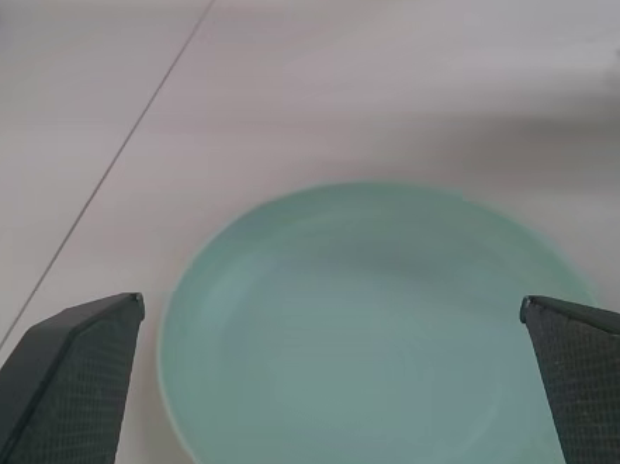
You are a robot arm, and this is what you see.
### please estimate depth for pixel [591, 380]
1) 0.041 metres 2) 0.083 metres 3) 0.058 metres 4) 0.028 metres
2

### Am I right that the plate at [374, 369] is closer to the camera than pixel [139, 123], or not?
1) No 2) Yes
2

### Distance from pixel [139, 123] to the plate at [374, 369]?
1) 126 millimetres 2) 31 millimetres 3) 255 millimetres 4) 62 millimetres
3

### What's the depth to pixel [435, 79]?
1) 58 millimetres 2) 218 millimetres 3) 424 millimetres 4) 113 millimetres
3

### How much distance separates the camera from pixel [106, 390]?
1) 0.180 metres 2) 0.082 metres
2

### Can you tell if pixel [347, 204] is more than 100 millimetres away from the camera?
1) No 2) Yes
2

